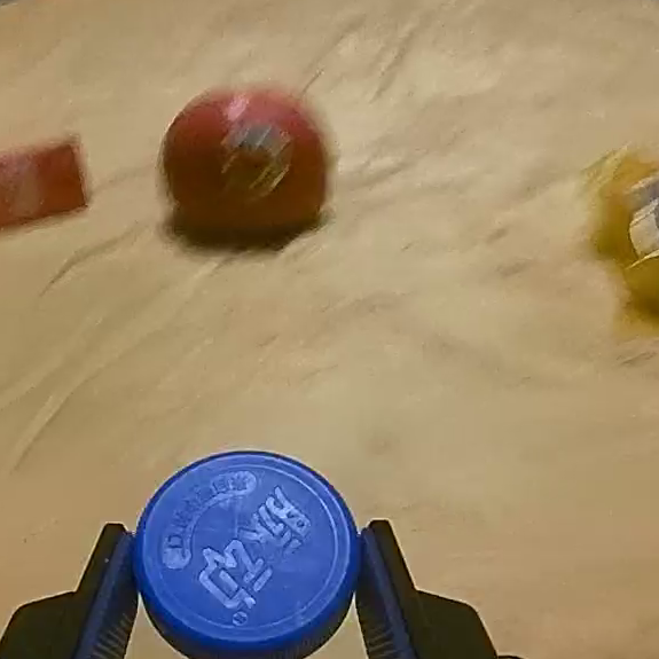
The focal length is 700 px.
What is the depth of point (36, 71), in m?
0.626
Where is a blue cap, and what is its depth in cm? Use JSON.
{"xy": [249, 546], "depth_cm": 11.0}
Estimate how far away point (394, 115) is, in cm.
45.2
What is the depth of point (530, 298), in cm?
27.3
